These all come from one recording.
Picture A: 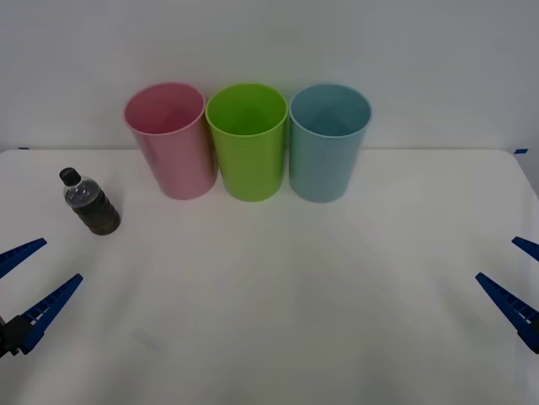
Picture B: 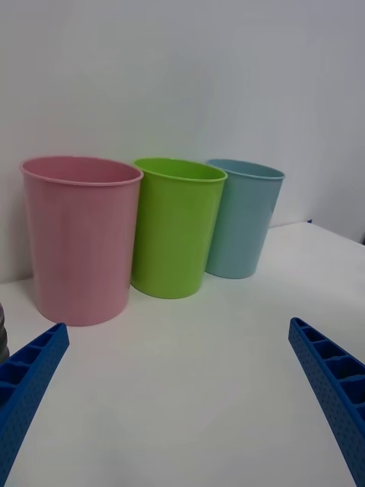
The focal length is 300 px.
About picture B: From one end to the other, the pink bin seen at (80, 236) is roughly 266 mm.
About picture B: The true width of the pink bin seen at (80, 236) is 144 mm.
